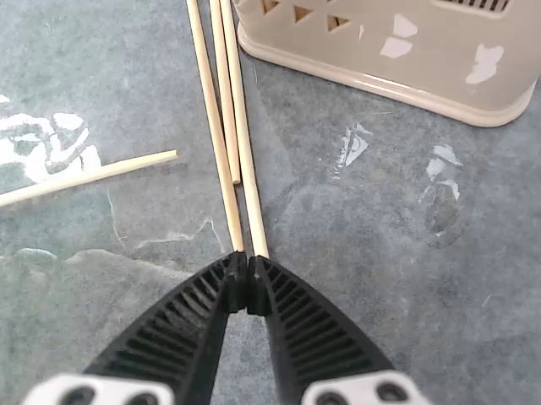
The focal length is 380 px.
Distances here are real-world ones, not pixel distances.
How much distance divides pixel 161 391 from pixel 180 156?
5.47 inches

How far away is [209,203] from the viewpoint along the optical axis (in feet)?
0.594

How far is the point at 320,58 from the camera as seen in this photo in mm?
185

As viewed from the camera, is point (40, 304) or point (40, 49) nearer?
point (40, 304)

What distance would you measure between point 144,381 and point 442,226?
132 millimetres

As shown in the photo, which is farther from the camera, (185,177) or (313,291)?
(185,177)

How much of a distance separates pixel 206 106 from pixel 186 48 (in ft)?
0.146

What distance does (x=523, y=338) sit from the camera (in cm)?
14.3

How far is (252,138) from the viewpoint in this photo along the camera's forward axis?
7.44 inches

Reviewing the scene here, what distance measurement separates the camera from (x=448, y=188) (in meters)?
0.167

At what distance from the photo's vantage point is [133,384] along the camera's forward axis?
0.071 meters

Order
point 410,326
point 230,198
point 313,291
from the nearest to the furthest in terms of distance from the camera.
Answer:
point 313,291 < point 410,326 < point 230,198

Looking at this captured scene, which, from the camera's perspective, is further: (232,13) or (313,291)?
(232,13)

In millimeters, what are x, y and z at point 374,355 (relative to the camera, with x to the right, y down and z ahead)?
(21, 33, 83)

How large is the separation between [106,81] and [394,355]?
202 millimetres

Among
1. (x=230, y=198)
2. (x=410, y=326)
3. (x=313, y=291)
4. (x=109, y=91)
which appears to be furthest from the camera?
(x=109, y=91)

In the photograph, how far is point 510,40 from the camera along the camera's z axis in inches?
5.13

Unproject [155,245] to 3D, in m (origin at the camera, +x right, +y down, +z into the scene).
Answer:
(-0.057, 0.020, 0.178)

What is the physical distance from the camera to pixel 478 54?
142 millimetres

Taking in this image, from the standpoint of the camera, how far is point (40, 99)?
8.59 inches

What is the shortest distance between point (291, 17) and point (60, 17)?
162 mm

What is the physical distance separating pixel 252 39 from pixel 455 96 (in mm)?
103

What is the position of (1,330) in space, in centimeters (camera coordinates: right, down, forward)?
(-12.7, 5.9, 17.4)
